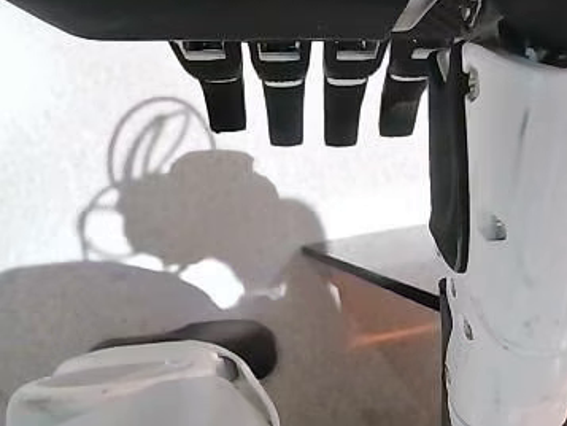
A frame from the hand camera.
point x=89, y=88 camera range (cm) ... 52.2
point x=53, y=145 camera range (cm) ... 51.0
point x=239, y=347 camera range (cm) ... 51.0
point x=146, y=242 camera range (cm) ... 51.9
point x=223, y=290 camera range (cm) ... 53.0
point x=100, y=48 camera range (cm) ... 52.8
